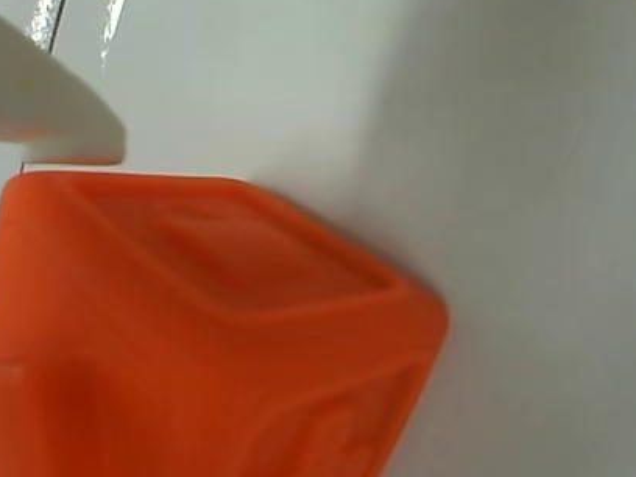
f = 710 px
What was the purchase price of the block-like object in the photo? The purchase price cannot be determined from the photo.
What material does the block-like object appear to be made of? It appears to be made of plastic or a similar moulded material.
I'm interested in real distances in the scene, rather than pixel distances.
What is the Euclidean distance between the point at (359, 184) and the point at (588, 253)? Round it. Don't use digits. five centimetres
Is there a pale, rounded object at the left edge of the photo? Yes, there is.
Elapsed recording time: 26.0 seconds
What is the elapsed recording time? 26.0 seconds.
